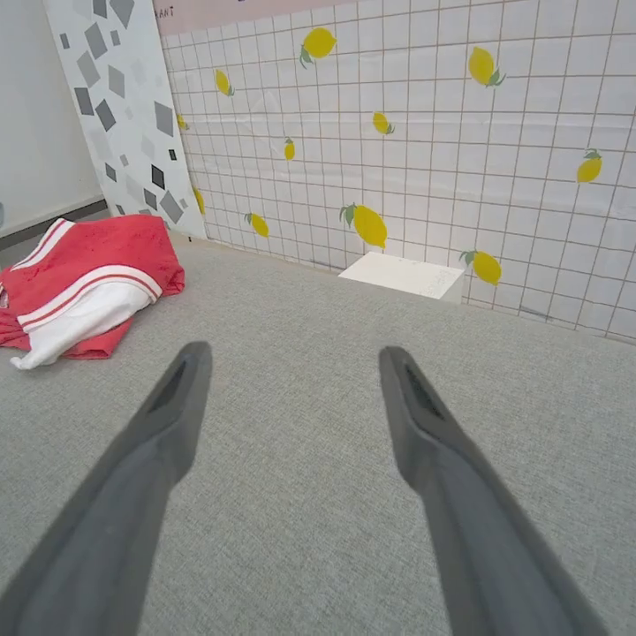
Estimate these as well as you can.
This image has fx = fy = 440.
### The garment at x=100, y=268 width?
18.2 centimetres

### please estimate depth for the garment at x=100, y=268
40.1 centimetres

